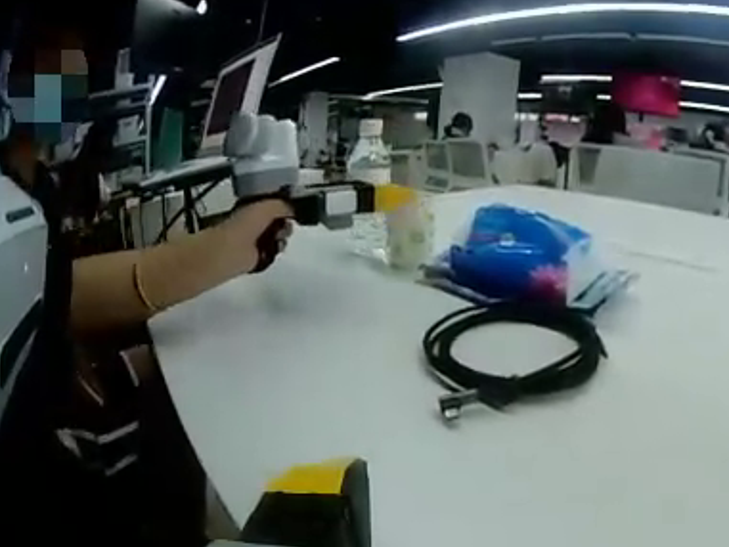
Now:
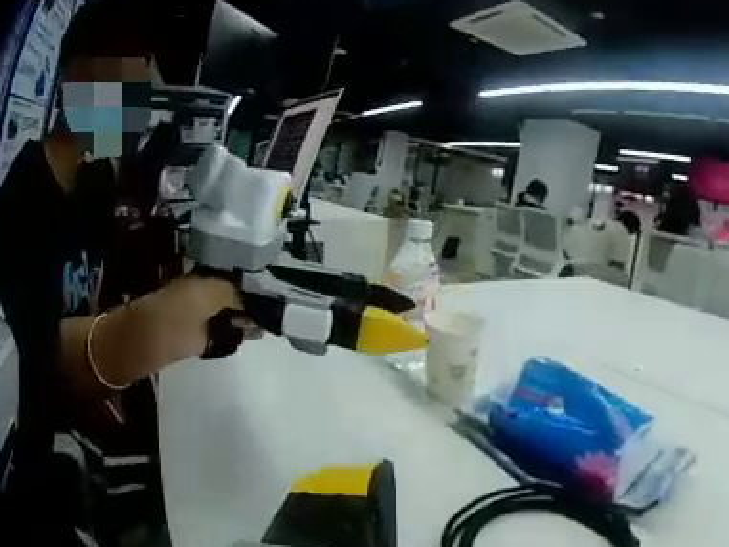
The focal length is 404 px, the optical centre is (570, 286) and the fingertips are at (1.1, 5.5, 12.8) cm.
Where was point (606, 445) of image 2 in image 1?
[553, 257]
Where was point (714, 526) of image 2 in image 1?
[662, 325]
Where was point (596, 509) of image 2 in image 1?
[553, 310]
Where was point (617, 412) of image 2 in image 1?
[558, 229]
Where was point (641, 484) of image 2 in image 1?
[590, 293]
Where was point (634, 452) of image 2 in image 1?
[579, 263]
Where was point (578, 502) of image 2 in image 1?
[537, 311]
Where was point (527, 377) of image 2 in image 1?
[479, 223]
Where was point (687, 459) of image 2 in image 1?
[628, 275]
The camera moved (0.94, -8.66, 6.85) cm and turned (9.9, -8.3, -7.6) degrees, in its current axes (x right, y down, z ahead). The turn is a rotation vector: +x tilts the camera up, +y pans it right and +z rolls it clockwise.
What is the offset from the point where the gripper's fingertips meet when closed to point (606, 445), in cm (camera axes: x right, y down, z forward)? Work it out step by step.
Same point in image 1: (553, 257)
Lens distortion: too large to triangulate
Depth: about 29.7 cm
Right of the camera: about 2.8 cm
Down from the camera: about 12.4 cm
Offset = (right, down, depth) - fingertips = (2.8, 12.4, 29.7) - (1.1, 5.5, 12.8) = (1.7, 6.9, 16.9) cm
Would closing now pinch that exact spot? no
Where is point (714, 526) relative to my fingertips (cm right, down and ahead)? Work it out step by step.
Same point in image 1: (662, 325)
Lens distortion: too large to triangulate
Depth: about 27.7 cm
Right of the camera: about 12.0 cm
Down from the camera: about 20.0 cm
Offset = (right, down, depth) - fingertips = (12.0, 20.0, 27.7) - (1.1, 5.5, 12.8) = (10.9, 14.5, 14.9) cm
Would closing now pinch that exact spot? no
